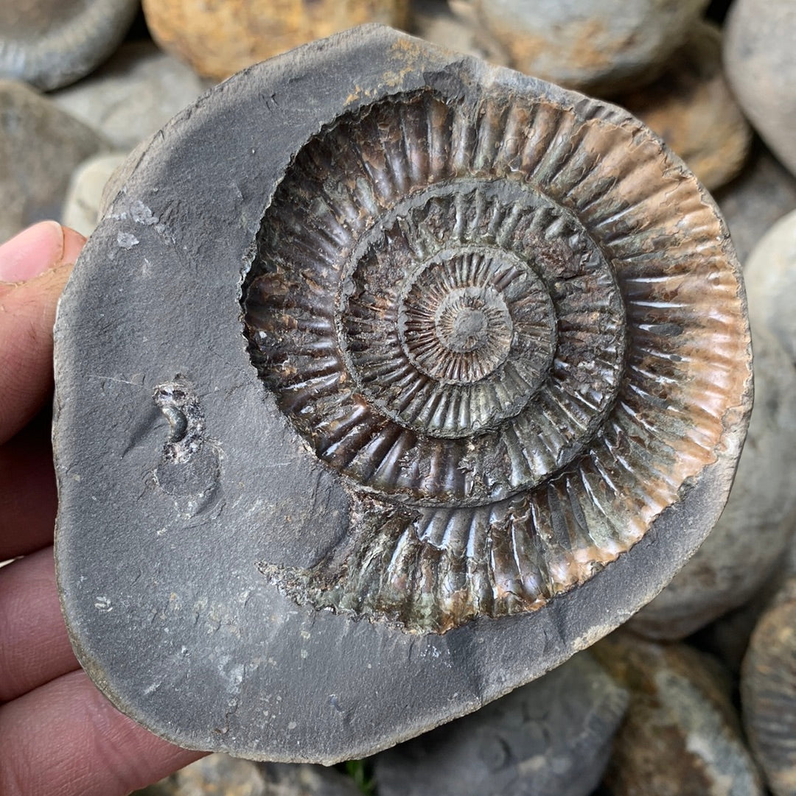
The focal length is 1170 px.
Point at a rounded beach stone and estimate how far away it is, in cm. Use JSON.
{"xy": [383, 400], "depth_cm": 14.9}
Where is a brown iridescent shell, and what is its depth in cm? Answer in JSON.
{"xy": [493, 347], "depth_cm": 14.6}
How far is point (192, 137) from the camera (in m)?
0.150
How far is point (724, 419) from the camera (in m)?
0.154
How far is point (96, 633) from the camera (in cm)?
14.8
